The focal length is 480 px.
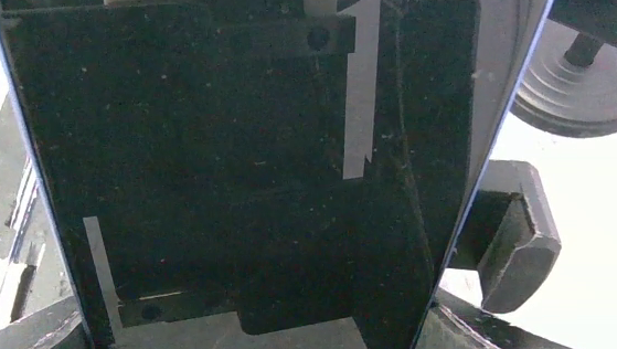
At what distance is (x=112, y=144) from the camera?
0.07 metres

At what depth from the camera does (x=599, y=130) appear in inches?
14.11

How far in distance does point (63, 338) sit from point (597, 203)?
34.4 centimetres

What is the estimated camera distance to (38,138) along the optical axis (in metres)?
0.06

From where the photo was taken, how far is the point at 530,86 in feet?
1.21

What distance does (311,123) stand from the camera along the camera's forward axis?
70mm

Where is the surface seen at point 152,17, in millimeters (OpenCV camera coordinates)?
(-19, -19, 58)

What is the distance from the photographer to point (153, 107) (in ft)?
0.21

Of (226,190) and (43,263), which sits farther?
(43,263)

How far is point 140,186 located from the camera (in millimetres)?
69

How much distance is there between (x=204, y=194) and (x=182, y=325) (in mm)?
30

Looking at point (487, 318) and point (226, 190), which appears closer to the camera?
point (226, 190)

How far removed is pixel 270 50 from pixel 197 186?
0.075ft

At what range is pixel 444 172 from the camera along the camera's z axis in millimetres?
79

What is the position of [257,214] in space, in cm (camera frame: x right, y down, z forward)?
(-0.8, 0.7, 7.7)

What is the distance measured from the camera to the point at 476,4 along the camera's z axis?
0.07m

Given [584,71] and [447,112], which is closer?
[447,112]

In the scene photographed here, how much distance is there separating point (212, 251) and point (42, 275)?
0.29 m

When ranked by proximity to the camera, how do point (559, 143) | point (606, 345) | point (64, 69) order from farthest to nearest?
point (559, 143), point (606, 345), point (64, 69)

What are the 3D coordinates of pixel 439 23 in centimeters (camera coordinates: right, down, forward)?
(1.7, -2.0, 6.6)

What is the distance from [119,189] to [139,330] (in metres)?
0.03

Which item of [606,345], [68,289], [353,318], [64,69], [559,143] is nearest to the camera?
[64,69]
